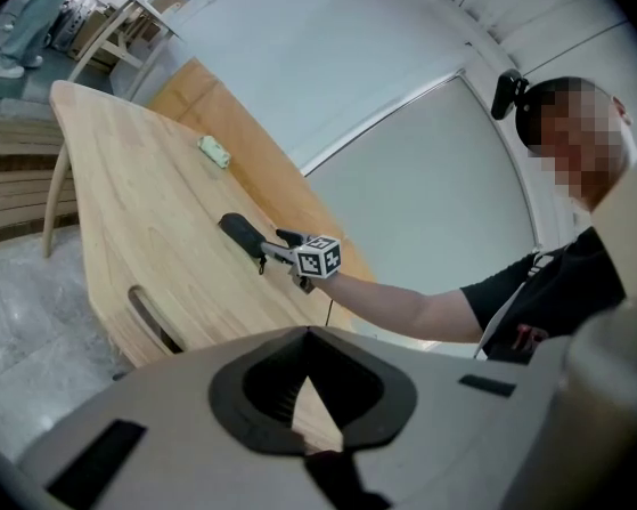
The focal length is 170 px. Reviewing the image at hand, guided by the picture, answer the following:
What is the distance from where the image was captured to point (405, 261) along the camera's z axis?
43.45 inches

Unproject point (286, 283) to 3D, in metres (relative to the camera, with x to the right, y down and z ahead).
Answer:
(-0.111, 0.101, 0.589)

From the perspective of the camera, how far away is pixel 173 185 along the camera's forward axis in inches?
12.86

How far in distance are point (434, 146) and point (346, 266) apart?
3.237 feet

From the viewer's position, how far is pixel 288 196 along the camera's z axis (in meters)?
0.807

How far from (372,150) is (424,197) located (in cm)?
45.4

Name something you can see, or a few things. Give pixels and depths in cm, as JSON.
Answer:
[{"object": "case", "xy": [242, 234], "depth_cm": 44.6}]

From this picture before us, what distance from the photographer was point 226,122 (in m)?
0.685

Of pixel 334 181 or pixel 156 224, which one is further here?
pixel 334 181

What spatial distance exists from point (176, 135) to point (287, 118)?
0.550m

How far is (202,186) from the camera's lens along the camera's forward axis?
0.443 metres

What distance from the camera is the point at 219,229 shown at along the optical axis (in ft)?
1.373

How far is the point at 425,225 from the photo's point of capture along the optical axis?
103.7 centimetres

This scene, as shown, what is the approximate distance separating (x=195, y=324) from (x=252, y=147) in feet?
2.761

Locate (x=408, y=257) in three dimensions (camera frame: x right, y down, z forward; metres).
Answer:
(0.606, 0.020, 1.096)

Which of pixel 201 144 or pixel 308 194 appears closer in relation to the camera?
pixel 201 144

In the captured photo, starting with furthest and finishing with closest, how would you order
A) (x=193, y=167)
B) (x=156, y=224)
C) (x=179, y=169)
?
(x=193, y=167) → (x=179, y=169) → (x=156, y=224)

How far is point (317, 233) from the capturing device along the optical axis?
864mm
